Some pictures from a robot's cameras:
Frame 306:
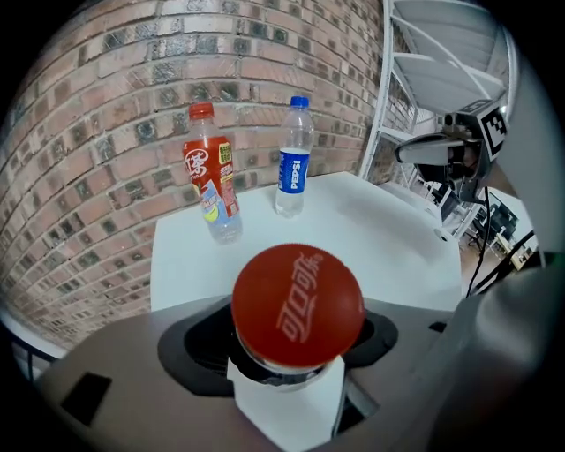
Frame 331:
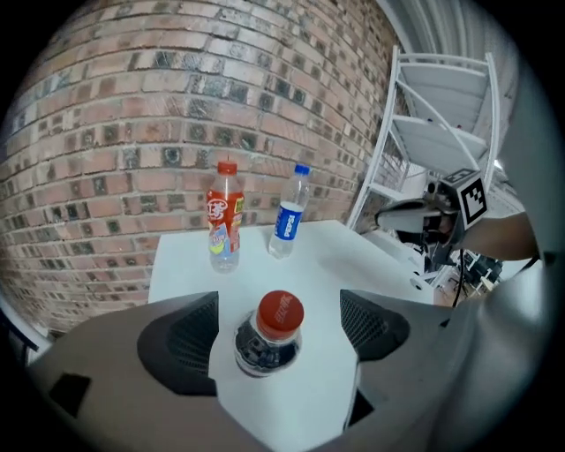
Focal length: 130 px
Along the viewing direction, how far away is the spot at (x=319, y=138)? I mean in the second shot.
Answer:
Approx. 45 cm
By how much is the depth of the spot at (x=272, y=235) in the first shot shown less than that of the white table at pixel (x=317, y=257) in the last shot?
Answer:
14 cm
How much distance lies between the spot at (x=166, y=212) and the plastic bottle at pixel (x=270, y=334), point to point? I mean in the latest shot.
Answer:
Approx. 42 cm
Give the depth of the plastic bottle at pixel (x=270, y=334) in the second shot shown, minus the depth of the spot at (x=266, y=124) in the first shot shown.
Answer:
-26 cm
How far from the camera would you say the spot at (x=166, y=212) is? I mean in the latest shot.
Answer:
Approx. 31 cm
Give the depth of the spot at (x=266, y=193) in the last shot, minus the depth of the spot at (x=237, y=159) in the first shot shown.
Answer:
12 cm
